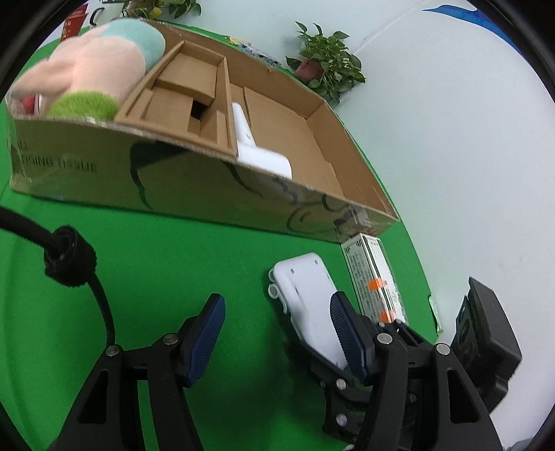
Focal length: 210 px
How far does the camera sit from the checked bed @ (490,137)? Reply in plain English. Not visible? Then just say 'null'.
null

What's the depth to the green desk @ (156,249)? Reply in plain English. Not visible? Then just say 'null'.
It's roughly 13.4 centimeters from the lens.

